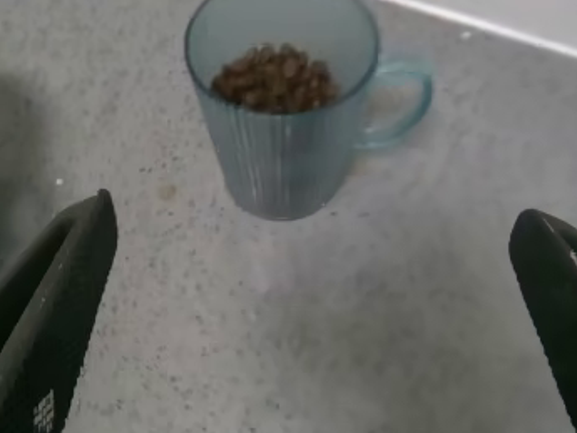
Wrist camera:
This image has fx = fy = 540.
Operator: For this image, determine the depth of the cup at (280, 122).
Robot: 22.7 centimetres
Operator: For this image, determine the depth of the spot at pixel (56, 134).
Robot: 34.4 centimetres
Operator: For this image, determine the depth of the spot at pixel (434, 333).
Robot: 28.9 centimetres
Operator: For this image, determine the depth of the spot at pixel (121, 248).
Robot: 30.9 centimetres
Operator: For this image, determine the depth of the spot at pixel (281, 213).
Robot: 30.6 centimetres
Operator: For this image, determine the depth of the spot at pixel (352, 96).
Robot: 23.0 centimetres
